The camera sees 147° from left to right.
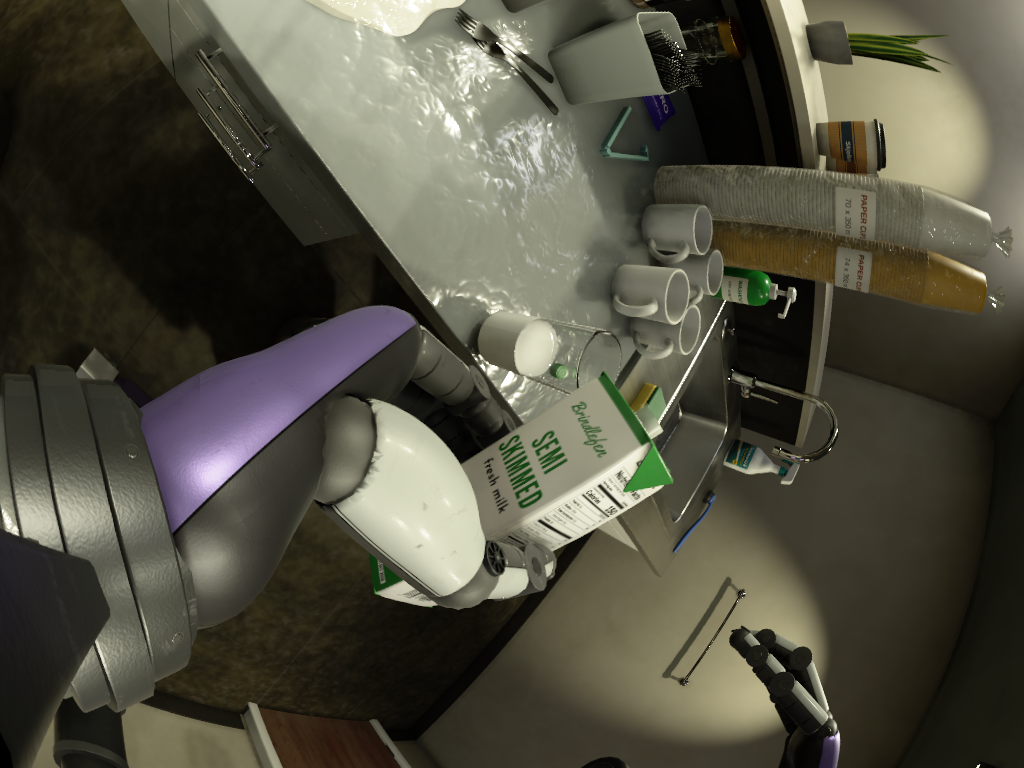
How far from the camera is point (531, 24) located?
343 mm

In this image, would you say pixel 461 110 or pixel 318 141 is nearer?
pixel 318 141

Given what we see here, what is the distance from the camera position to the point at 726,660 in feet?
4.997

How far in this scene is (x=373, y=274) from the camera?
1184 mm

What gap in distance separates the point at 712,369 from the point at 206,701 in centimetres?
240.7

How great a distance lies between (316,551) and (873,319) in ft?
10.291

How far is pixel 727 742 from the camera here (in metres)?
1.208

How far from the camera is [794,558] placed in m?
1.676

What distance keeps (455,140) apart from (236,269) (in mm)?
906

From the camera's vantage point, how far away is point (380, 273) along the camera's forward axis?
119.9 cm

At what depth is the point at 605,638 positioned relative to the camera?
75.84 inches

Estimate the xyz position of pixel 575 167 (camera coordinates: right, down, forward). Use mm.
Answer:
(81, -277, 454)

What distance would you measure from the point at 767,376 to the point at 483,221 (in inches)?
43.07

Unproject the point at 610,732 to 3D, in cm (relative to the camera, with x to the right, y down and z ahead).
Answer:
(53.4, 188.8, 152.4)

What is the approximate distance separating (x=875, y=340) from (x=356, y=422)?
289.5 cm

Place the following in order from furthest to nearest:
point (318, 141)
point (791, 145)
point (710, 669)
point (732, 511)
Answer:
1. point (732, 511)
2. point (710, 669)
3. point (791, 145)
4. point (318, 141)

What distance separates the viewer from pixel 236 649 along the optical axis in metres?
1.083

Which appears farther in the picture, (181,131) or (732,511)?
(732,511)

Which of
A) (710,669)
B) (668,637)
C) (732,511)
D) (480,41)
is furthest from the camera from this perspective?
(732,511)

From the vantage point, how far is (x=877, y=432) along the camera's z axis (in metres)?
1.774

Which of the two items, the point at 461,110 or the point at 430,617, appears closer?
the point at 461,110

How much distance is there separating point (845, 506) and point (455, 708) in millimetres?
2706

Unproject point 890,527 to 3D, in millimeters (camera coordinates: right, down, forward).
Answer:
(2152, 816, 1421)
